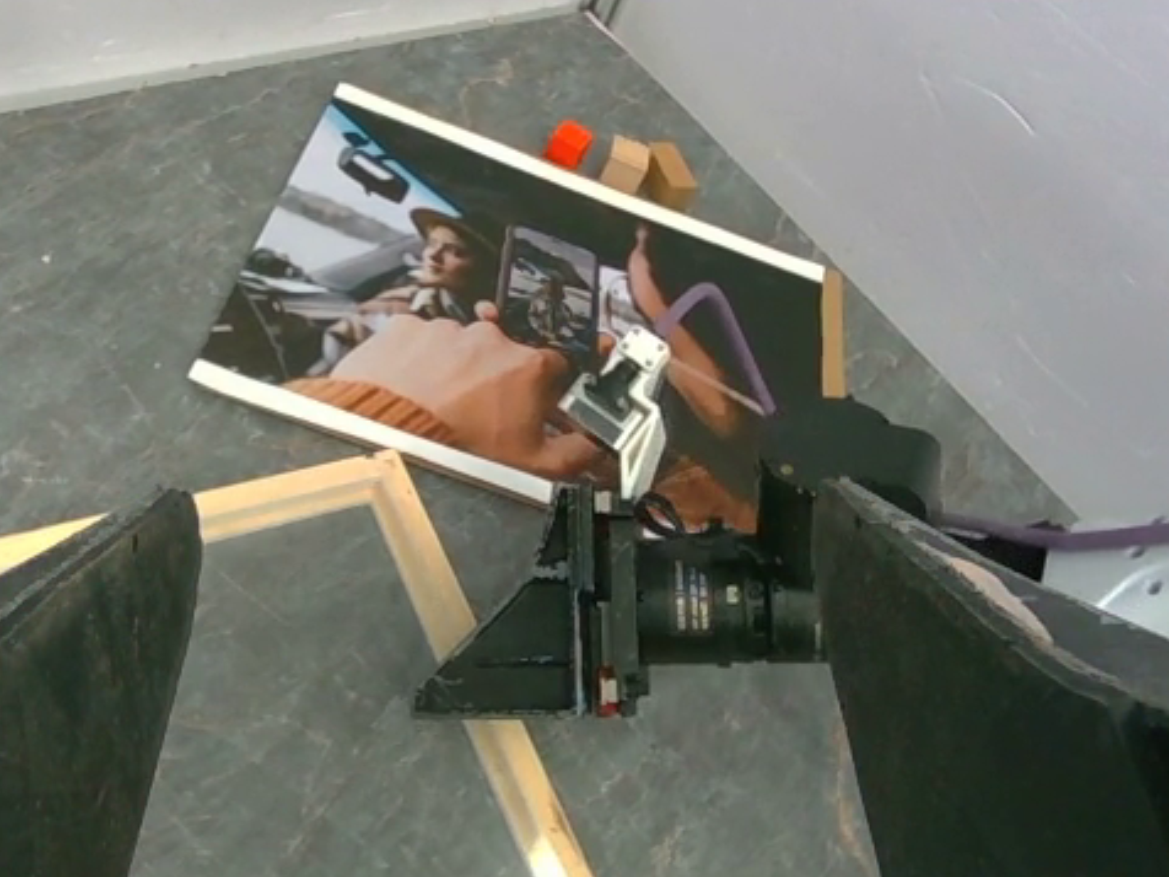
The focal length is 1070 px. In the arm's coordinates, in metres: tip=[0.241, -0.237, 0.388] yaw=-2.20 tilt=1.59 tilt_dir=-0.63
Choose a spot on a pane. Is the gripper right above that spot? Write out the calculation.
Pane: pixel (327, 853)
Spot straight below the gripper: below the picture
Error right in the picture: about 0.031 m
Error up in the picture: about 0.063 m
Picture right, in the arm's axes = (cos(yaw), sin(yaw)) = (cos(-2.20), sin(-2.20)) = (-0.589, -0.808)
Picture up, in the arm's axes = (-sin(yaw), cos(yaw)) = (0.808, -0.589)
Move = error right * picture right + error up * picture up = 0.031 * (-0.589, -0.808) + 0.063 * (0.808, -0.589) = (0.033, -0.062) m
Target = tip + move = (0.241, -0.237) + (0.033, -0.062) = (0.274, -0.299) m
Length of the move = sqrt(0.033^2 + (-0.062)^2) = 0.070 m
Lined up (within 0.02 m)? 0.070 >= 0.02, so no
